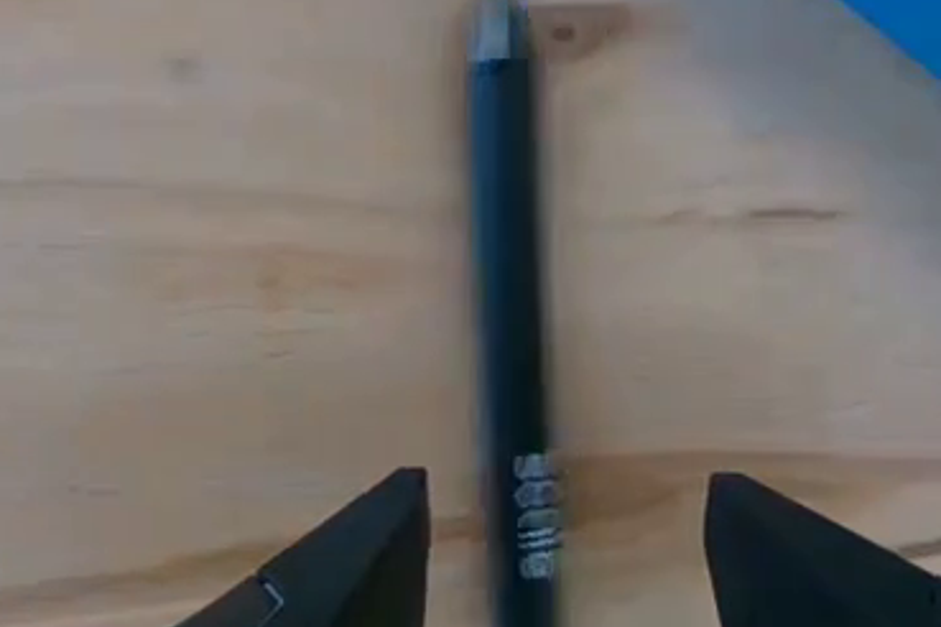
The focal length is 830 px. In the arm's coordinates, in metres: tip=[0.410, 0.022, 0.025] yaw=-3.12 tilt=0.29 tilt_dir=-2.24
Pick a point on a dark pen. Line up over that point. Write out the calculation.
Dark pen: pixel (508, 332)
Where the gripper would land: (546, 479)
Offset right in the image ≈ -0.006 m
Offset up in the image ≈ 0.022 m
Image right, in the arm's axes = (cos(yaw), sin(yaw)) = (cos(-3.12), sin(-3.12)) = (-1.000, -0.022)
Image up, in the arm's axes = (-sin(yaw), cos(yaw)) = (0.022, -1.000)
Move = offset right × image right + offset up × image up = -0.006 × (-1.000, -0.022) + 0.022 × (0.022, -1.000) = (0.006, -0.022) m
Goal = tip + move = (0.410, 0.022) + (0.006, -0.022) = (0.416, 0.000) m
Length of the move = √(0.006² + (-0.022)²) = 0.023 m
Lined up to begin with (within 0.02 m)? 0.023 ≥ 0.02, so no
